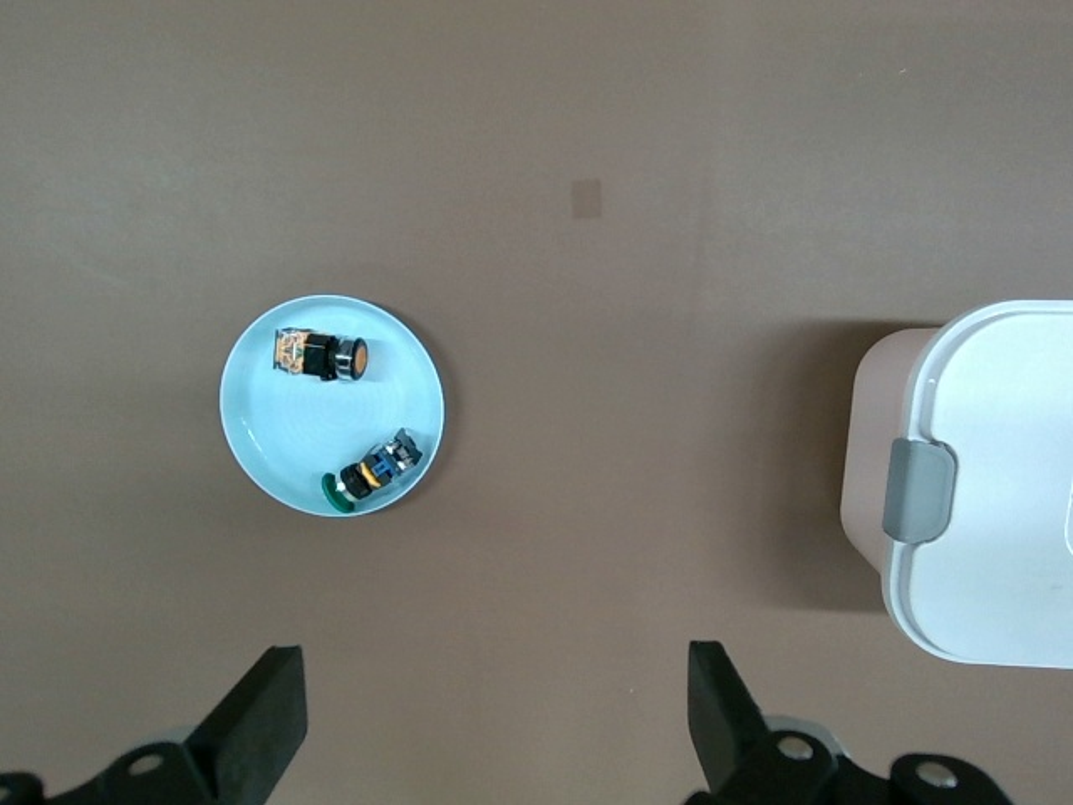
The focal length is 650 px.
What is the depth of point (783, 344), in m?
0.54
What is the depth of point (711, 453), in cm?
55.4
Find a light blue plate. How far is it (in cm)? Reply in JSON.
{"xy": [295, 428], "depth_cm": 55.1}
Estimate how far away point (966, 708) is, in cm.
59.0
